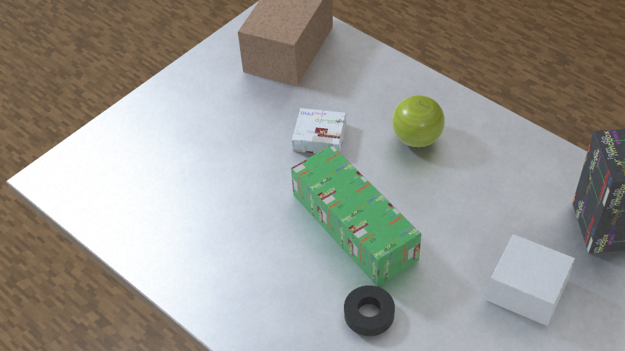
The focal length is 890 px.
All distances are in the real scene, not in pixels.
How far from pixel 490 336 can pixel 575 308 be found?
0.127 meters

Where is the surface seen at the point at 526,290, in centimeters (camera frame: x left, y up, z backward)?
(-28.3, -15.2, -117.1)

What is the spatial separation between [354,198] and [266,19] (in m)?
0.398

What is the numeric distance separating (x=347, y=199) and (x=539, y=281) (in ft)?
0.948

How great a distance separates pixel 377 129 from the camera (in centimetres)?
144.7

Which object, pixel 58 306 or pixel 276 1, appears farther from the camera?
pixel 58 306

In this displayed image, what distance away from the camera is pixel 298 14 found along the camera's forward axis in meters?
1.500

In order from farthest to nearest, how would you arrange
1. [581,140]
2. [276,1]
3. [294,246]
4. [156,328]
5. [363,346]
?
[581,140] → [156,328] → [276,1] → [294,246] → [363,346]

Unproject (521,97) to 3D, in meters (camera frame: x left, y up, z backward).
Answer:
(-0.634, 0.238, -2.691)

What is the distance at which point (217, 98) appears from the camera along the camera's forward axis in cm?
150.9

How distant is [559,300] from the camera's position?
122.2 centimetres

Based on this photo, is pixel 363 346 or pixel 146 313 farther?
pixel 146 313

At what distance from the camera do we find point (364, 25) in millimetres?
2937

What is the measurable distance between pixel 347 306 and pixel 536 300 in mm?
252

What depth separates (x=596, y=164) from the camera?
47.52 inches

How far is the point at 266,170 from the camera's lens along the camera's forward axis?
4.590ft

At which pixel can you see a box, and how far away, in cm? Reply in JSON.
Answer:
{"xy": [318, 130], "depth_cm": 141.2}

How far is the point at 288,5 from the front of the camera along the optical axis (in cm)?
151.8
